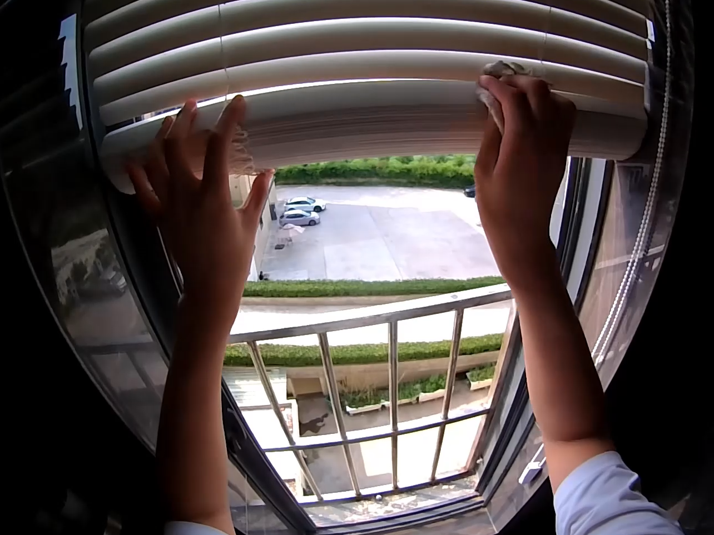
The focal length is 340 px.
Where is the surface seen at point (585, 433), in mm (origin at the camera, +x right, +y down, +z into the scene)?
(255, 194, 291)

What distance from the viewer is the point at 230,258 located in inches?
10.73

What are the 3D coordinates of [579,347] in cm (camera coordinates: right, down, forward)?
(21.9, 8.2, 28.1)

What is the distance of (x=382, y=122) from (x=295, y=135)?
7.7cm

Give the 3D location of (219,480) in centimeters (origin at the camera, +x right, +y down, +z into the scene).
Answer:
(-16.1, 24.1, 31.0)

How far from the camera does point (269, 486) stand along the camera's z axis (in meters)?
0.66

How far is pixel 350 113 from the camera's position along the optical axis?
0.887ft

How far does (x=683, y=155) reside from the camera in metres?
0.23

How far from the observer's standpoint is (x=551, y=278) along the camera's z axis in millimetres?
262

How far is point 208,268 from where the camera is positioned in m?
0.27

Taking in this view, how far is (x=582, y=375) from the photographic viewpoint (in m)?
0.28

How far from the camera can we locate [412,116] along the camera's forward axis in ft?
0.89

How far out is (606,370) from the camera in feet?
1.35
